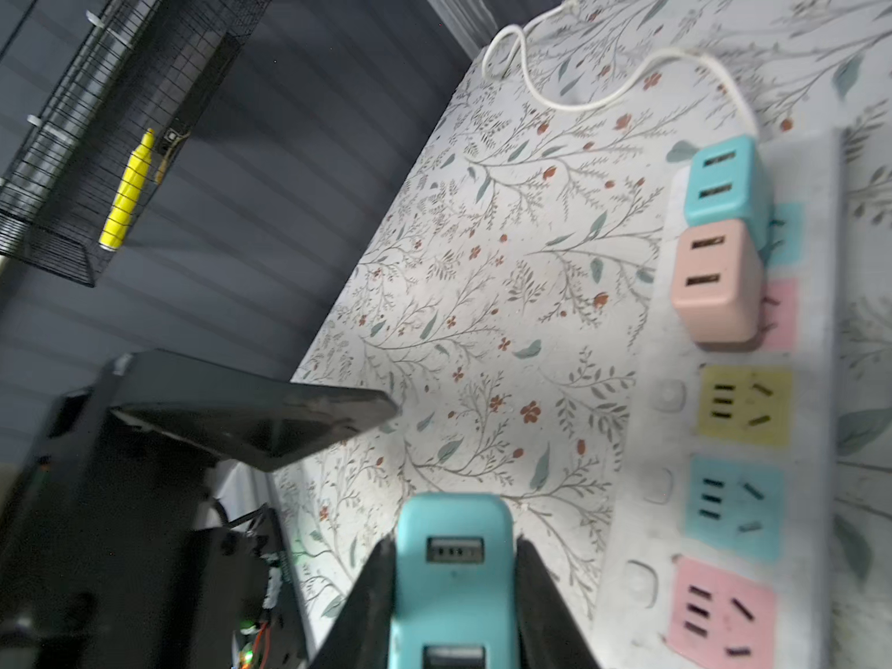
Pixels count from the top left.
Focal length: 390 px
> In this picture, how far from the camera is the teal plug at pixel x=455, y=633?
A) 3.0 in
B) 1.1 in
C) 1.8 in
A
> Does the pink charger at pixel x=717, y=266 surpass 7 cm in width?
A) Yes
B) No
B
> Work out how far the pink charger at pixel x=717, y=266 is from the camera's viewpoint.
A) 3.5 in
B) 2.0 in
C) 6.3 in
C
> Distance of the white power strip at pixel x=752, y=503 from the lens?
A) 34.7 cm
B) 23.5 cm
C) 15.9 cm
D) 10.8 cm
C
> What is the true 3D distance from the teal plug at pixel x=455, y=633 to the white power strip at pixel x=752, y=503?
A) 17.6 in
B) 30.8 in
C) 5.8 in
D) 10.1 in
C
